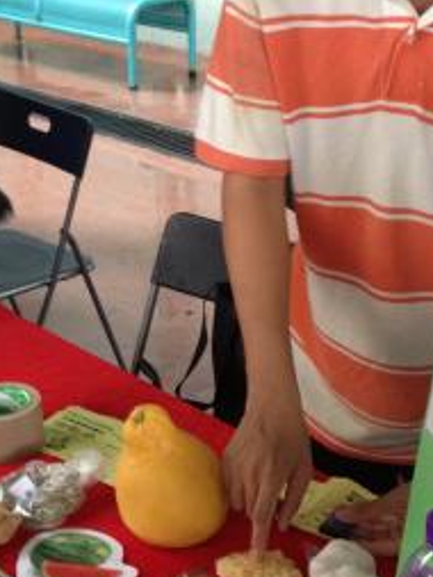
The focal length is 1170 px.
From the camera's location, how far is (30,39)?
8.36 meters

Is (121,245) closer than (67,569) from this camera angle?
No

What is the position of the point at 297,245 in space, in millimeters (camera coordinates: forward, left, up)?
(1862, -125, 66)

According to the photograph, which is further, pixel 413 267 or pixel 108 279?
pixel 108 279

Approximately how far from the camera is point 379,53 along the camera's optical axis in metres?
1.49

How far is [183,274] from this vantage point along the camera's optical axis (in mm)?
2697

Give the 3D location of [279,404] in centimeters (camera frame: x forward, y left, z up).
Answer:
(144, -8, -14)

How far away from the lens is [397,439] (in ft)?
5.58

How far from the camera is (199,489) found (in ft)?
4.46

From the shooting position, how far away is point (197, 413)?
5.49ft

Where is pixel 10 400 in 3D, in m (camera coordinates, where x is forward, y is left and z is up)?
(1.59, 0.28, -0.15)

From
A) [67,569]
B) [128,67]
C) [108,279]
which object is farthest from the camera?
[128,67]

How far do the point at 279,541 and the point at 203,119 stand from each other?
580mm

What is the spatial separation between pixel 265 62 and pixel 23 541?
2.26 feet

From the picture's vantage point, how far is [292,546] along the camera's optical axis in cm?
139

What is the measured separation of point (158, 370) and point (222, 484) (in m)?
2.37

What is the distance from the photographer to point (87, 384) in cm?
178

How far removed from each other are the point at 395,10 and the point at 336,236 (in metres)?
0.32

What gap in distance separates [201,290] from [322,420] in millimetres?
927

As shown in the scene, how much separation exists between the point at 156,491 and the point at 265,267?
384 mm

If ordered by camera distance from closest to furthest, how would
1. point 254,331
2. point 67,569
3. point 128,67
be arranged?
1. point 67,569
2. point 254,331
3. point 128,67

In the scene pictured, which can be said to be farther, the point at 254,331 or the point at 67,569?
the point at 254,331

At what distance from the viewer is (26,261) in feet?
10.9
